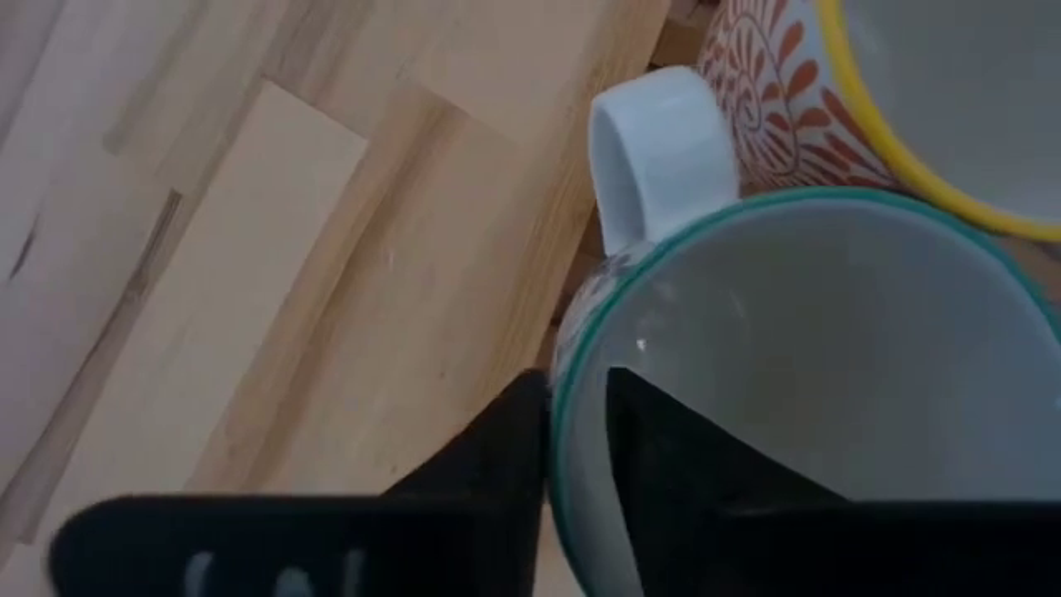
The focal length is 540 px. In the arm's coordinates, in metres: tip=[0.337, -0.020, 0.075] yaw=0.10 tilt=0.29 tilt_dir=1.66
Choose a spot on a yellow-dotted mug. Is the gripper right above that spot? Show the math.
Yellow-dotted mug: pixel (864, 110)
Spot straight below the gripper: (563, 344)
Offset right in the image ≈ 0.038 m
Offset up in the image ≈ 0.048 m
Image right, in the arm's axes = (cos(yaw), sin(yaw)) = (cos(0.10), sin(0.10)) = (0.995, 0.100)
Image up, in the arm's axes = (-sin(yaw), cos(yaw)) = (-0.100, 0.995)
Move = offset right * image right + offset up * image up = 0.038 * (0.995, 0.100) + 0.048 * (-0.100, 0.995) = (0.033, 0.052) m
Goal = tip + move = (0.337, -0.020) + (0.033, 0.052) = (0.370, 0.032) m
Length of the move = sqrt(0.033^2 + 0.052^2) = 0.062 m
Lined up (within 0.02 m)? 0.062 >= 0.02, so no
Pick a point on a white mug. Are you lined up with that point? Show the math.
White mug: pixel (834, 320)
Spot straight below the gripper: (563, 344)
Offset right in the image ≈ 0.050 m
Offset up in the image ≈ 0.016 m
Image right, in the arm's axes = (cos(yaw), sin(yaw)) = (cos(0.10), sin(0.10)) = (0.995, 0.100)
Image up, in the arm's axes = (-sin(yaw), cos(yaw)) = (-0.100, 0.995)
Move = offset right * image right + offset up * image up = 0.050 * (0.995, 0.100) + 0.016 * (-0.100, 0.995) = (0.048, 0.021) m
Goal = tip + move = (0.337, -0.020) + (0.048, 0.021) = (0.385, 0.001) m
Length of the move = sqrt(0.048^2 + 0.021^2) = 0.052 m
Lined up (within 0.02 m)? 0.052 >= 0.02, so no
